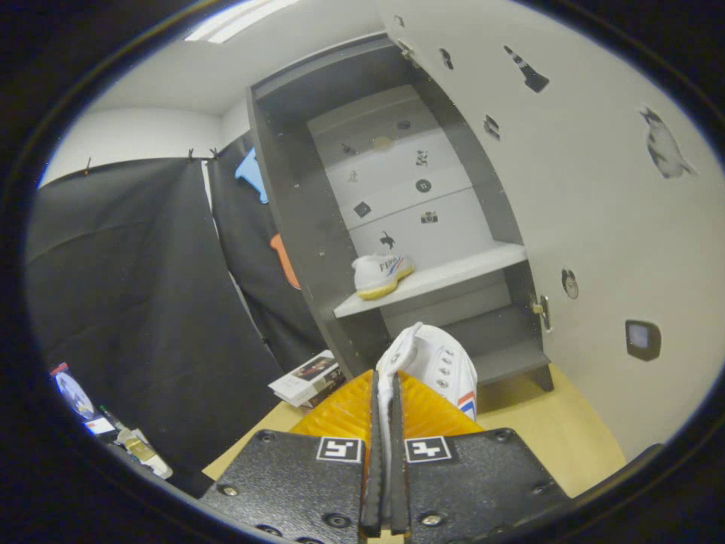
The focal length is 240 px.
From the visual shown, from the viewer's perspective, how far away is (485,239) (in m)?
0.550

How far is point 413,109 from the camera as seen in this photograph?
0.514m

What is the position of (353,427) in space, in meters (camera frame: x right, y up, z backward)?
(-0.005, -0.075, -0.082)

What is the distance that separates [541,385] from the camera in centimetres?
33.5

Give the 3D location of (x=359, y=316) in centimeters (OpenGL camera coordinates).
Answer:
(-0.6, -10.6, -49.6)

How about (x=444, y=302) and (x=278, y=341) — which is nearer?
(x=444, y=302)

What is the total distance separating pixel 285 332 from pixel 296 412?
48.4 cm

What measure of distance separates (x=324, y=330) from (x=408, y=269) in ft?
0.725

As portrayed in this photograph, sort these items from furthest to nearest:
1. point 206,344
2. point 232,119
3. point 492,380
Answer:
1. point 232,119
2. point 206,344
3. point 492,380

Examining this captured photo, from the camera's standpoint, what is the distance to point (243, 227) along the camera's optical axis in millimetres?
990

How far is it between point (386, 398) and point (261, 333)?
1.102 meters

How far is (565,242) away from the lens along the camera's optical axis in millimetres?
193

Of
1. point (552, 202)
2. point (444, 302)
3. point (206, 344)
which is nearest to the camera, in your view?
point (552, 202)

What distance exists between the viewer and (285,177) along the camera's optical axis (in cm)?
42.6

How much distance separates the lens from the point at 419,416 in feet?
0.288

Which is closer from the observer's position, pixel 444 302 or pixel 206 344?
pixel 444 302

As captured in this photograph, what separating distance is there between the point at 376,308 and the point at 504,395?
387mm

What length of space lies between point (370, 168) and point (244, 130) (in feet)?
4.094

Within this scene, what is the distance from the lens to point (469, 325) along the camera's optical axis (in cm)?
53.7

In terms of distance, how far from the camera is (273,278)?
0.980m

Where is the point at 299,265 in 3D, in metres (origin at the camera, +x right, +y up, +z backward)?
(-0.101, 0.012, -0.380)

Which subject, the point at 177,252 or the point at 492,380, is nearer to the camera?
the point at 492,380

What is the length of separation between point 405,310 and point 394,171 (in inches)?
16.15
